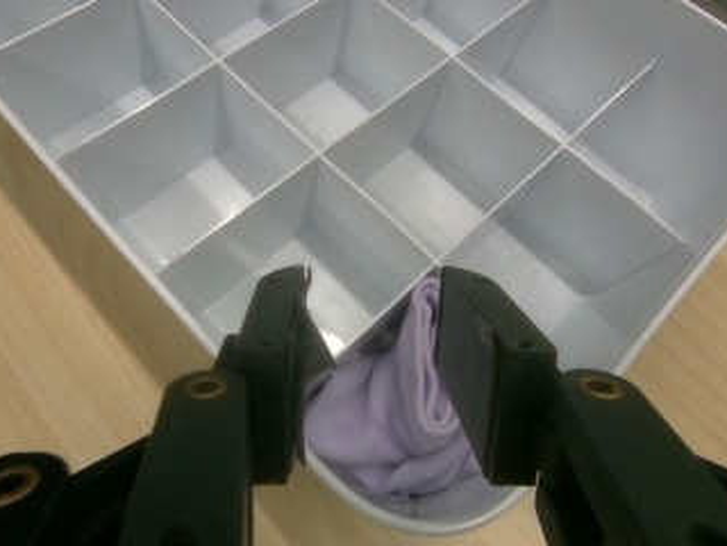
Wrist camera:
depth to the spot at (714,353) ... 9.5 in
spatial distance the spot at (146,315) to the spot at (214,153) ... 3.4 in
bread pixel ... bread not found
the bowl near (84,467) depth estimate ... no bowl in view
